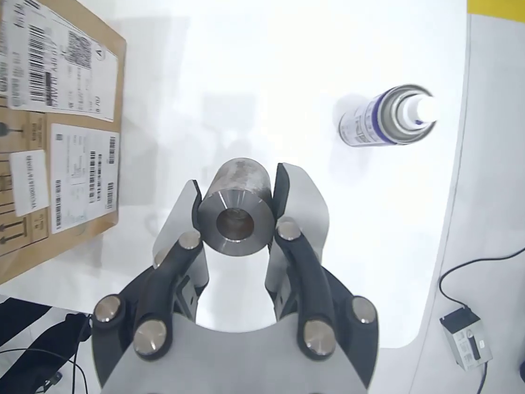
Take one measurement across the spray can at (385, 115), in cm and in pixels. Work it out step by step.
Physical size ~ 4.2 cm
Edge pixels: (383, 93), (389, 145)
Size in pixels = sqrt((389 - 383)**2 + (145 - 93)**2) = 52 px
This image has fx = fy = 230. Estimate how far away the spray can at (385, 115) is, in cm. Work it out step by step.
Depth = focal length * physical size / size in pixels = 230 * 4.2 / 52 = 18.6 cm
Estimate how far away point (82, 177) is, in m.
0.232
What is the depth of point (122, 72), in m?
0.268
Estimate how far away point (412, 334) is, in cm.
28.5
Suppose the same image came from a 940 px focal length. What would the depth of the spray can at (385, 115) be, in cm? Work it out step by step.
Depth = focal length * physical size / size in pixels = 940 * 4.2 / 52 = 75.9 cm
